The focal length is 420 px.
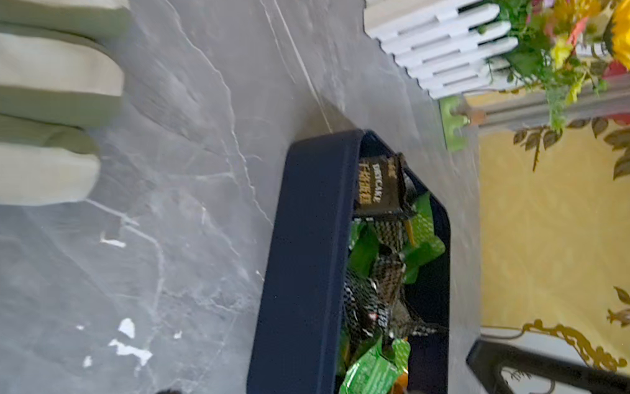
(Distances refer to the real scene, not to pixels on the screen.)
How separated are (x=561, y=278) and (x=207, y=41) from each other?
0.67m

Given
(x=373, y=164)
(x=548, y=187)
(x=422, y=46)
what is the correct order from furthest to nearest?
(x=548, y=187), (x=422, y=46), (x=373, y=164)

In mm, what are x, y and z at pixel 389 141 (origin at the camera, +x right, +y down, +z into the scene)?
(79, -58, 463)

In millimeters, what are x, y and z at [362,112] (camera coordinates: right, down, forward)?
(45, -79, 417)

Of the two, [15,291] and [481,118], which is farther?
[481,118]

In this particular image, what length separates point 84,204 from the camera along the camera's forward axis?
0.597 feet

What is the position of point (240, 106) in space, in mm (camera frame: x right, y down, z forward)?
(-50, -57, 273)

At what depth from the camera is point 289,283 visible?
26.7cm

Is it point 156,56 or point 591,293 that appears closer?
point 156,56

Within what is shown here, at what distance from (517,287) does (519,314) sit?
1.62 inches

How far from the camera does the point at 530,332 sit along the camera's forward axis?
69.7cm

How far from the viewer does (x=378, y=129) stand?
44.4cm

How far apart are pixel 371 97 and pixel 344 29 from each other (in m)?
0.07

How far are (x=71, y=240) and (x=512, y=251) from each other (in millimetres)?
721

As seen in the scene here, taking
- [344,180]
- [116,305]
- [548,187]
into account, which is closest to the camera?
[116,305]

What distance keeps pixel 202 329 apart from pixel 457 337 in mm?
447

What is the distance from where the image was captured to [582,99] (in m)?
0.73

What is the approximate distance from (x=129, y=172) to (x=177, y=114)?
0.148 feet

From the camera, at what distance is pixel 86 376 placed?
178mm

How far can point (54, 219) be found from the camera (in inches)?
6.75

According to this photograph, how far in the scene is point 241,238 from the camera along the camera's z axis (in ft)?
0.86

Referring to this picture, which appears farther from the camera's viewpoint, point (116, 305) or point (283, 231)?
point (283, 231)

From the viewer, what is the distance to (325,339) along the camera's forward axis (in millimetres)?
241
